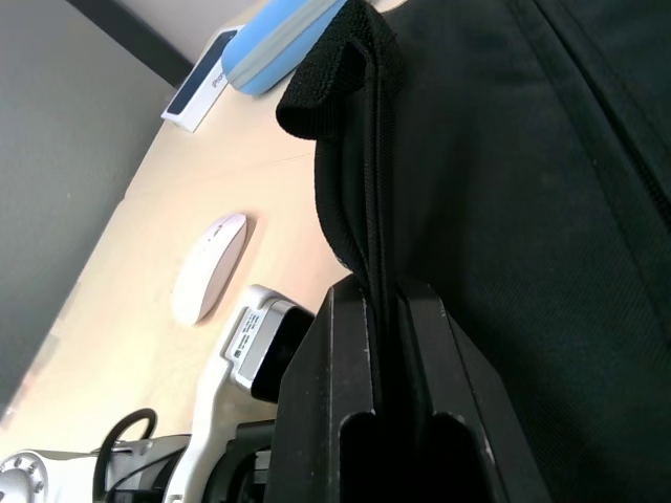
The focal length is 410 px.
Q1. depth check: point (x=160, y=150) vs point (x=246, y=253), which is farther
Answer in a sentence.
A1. As for point (x=160, y=150) and point (x=246, y=253), the farther away is point (x=160, y=150).

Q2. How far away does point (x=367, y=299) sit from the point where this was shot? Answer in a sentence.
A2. Relative to the camera, point (x=367, y=299) sits at a depth of 7.7cm.

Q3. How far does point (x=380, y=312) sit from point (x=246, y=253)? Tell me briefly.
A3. Going straight from point (x=246, y=253) to point (x=380, y=312) covers 28.4cm.

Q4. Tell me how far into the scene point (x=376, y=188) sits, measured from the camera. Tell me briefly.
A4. The photo places point (x=376, y=188) at a depth of 8.3cm.

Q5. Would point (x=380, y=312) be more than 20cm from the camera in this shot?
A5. nope

